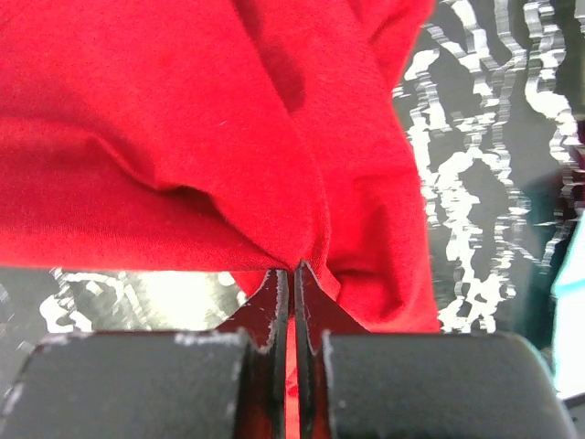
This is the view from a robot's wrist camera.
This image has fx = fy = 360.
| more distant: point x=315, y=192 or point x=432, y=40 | point x=432, y=40 |
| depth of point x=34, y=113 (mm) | 179 |
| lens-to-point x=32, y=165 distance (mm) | 177 |
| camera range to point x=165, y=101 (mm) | 169 |
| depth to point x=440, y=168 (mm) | 264 |
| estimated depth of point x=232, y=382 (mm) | 33 |
